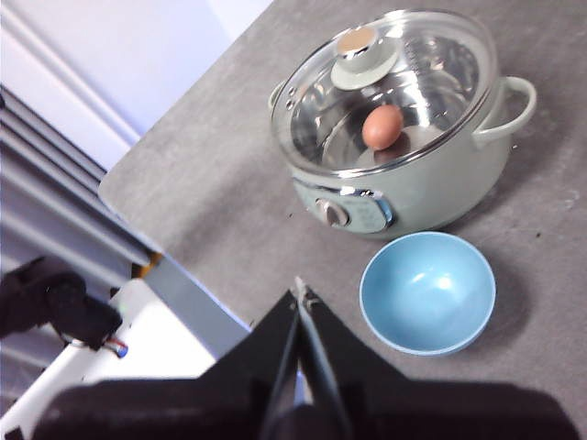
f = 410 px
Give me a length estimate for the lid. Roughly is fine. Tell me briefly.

About 234 mm.

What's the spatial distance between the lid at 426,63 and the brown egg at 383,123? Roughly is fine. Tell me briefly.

Looks like 89 mm.

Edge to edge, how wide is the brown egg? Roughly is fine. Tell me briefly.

Around 45 mm, I'd say.

